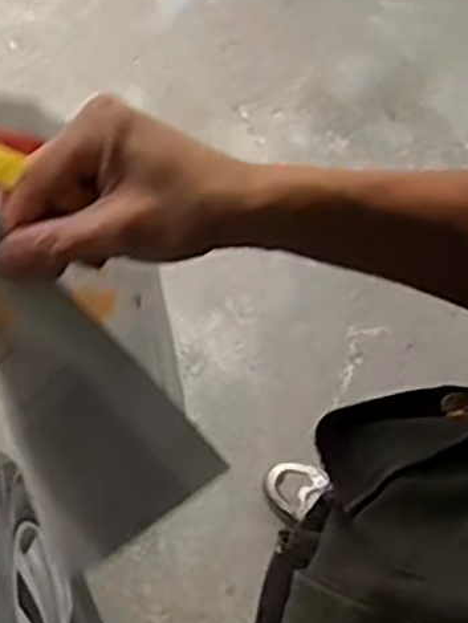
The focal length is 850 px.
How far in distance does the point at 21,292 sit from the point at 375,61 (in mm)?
1483

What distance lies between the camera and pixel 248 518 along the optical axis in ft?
4.84

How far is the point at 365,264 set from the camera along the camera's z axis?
0.44 meters

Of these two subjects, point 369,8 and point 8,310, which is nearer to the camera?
point 8,310

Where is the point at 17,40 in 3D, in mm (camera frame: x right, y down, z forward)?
(-439, -551, 1687)

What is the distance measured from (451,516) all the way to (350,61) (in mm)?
1478

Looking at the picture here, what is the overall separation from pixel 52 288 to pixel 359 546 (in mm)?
183

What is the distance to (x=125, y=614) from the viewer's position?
4.691 feet

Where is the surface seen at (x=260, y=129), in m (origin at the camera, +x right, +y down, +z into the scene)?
(0.052, -0.361, 1.662)

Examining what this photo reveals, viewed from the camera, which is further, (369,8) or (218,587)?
(369,8)

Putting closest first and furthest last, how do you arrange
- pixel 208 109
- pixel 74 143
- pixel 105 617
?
pixel 74 143, pixel 105 617, pixel 208 109

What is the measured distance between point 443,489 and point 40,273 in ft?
0.68

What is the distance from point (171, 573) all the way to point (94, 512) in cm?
108.6

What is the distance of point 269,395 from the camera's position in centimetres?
152.7

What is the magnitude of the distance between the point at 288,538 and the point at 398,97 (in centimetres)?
127.6

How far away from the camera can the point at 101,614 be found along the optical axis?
1.42m

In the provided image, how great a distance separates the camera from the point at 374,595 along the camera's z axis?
33.8 centimetres

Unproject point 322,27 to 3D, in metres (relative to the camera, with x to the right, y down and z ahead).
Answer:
(0.182, -0.582, 1.711)

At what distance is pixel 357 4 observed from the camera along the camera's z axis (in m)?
1.70

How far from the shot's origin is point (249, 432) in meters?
1.50

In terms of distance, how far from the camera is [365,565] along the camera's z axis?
0.38 meters

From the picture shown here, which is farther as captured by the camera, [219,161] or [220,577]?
[220,577]

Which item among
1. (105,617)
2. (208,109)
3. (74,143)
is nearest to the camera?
(74,143)
